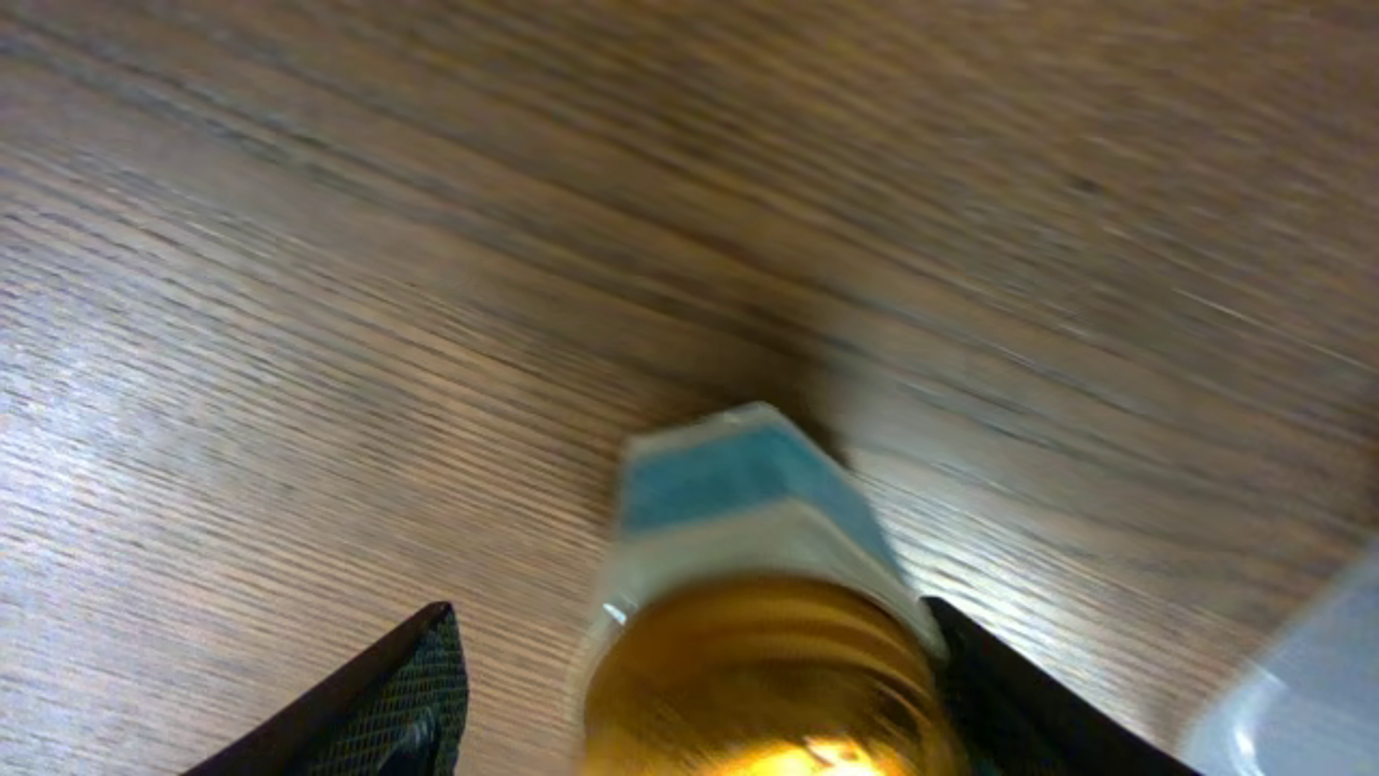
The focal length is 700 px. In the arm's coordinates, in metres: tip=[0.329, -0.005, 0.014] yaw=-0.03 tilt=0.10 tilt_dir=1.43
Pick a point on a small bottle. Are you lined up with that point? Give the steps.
Small bottle: at (763, 649)
Spot straight below the gripper: (686, 532)
Offset right in the picture: about 0.007 m
Offset up in the picture: about 0.017 m (measured in the arm's xy plane; from this camera angle, the point appears below the landing spot)
Picture right, in the arm's axes = (cos(yaw), sin(yaw)) = (cos(-0.03), sin(-0.03)) = (1.000, -0.030)
Picture up, in the arm's axes = (-sin(yaw), cos(yaw)) = (0.030, 1.000)
Move = offset right * picture right + offset up * picture up = 0.007 * (1.000, -0.030) + 0.017 * (0.030, 1.000) = (0.008, 0.017) m
New position = tip + move = (0.329, -0.005) + (0.008, 0.017) = (0.337, 0.012) m
Distance to move = sqrt(0.008^2 + 0.017^2) = 0.019 m
Lined up (within 0.02 m)? 0.019 < 0.02, so yes
